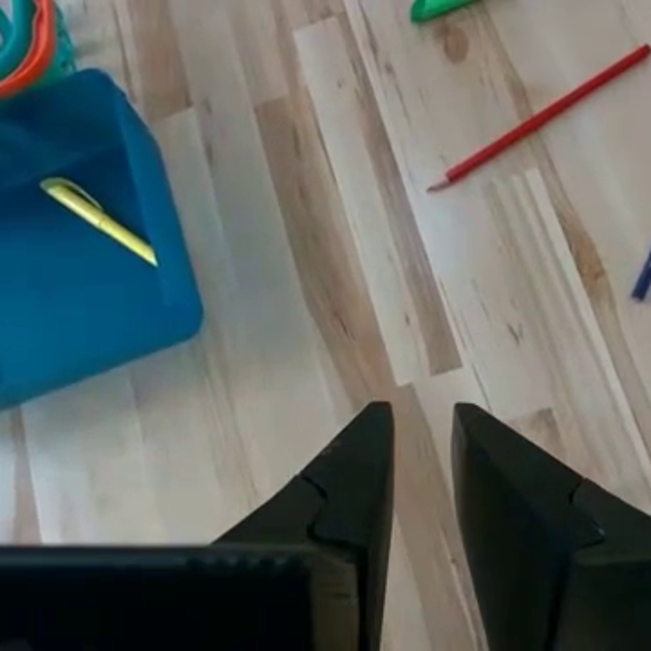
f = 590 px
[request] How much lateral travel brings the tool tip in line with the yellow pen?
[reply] 248 mm to the left
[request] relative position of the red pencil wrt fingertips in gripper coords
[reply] 157 mm to the right, 91 mm up and 339 mm forward
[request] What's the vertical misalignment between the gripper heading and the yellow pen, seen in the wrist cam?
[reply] 6 mm up
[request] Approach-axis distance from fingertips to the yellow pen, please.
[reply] About 348 mm
